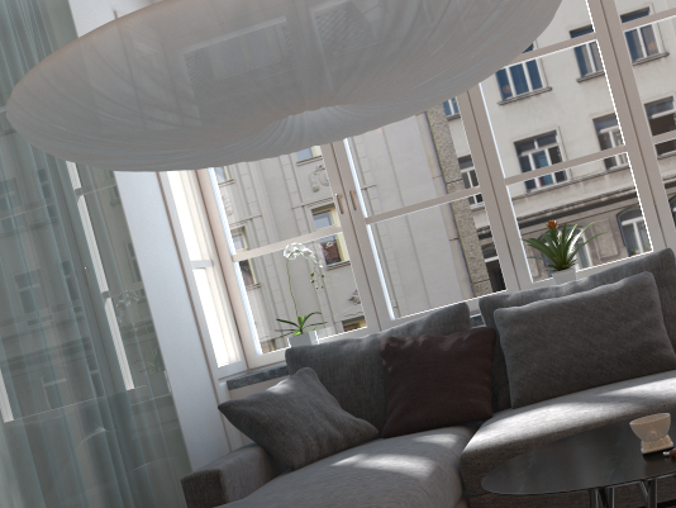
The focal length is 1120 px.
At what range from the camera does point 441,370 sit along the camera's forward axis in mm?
4398

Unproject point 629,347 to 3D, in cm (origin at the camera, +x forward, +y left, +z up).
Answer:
(418, -111, -35)

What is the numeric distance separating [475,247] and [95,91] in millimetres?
58857

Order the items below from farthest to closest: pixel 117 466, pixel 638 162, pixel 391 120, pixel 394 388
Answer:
pixel 638 162, pixel 394 388, pixel 117 466, pixel 391 120

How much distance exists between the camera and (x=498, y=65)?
298 centimetres

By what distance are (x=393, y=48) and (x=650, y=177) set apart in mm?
2825

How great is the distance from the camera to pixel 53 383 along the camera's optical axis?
3.69 metres

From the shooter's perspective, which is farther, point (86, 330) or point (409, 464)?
point (86, 330)

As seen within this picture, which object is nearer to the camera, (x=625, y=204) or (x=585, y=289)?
(x=585, y=289)

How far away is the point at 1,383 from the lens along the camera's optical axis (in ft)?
11.2

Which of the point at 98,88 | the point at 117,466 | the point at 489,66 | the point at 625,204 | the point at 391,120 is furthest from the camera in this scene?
the point at 625,204

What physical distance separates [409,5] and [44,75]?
31.6 inches

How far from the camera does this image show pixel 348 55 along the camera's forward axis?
246 centimetres

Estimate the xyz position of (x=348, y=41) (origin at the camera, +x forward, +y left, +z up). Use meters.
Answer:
(2.42, -0.02, 0.45)

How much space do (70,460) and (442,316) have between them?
1.69 metres

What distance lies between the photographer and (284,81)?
2.50 m

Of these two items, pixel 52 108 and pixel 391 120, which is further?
pixel 391 120

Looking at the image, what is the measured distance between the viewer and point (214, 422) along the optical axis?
4.89 meters

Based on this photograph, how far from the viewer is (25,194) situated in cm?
387

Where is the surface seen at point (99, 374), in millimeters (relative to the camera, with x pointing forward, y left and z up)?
(4007, 842, -427)

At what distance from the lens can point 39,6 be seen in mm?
4383

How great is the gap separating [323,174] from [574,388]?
197 ft

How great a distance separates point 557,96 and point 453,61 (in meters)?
58.4
